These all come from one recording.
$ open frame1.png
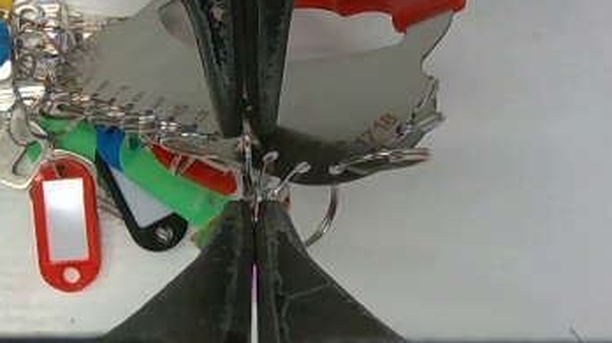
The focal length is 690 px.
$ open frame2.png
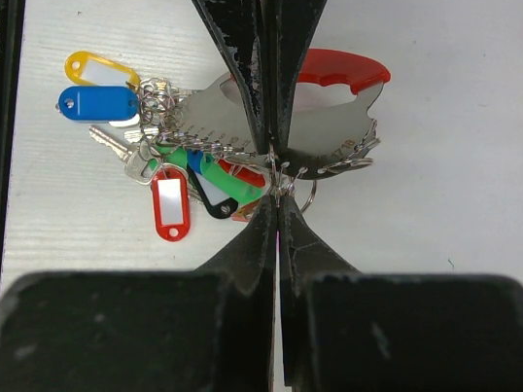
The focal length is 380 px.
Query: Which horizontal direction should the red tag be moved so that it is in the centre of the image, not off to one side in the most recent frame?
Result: Right.
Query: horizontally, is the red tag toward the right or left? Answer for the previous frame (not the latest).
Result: Left.
